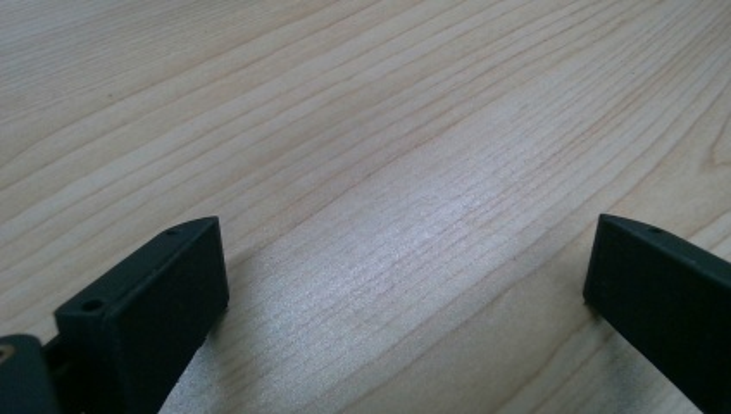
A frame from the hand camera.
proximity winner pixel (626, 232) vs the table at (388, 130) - Pixel (626, 232).
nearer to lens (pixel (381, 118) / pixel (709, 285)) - Pixel (709, 285).
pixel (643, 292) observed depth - 8.2 centimetres.
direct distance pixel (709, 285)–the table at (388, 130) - 11.4 centimetres.
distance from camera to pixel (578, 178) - 14.6 centimetres.
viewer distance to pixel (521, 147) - 15.2 centimetres.
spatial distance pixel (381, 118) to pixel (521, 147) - 5.9 centimetres.
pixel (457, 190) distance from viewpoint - 14.3 centimetres.
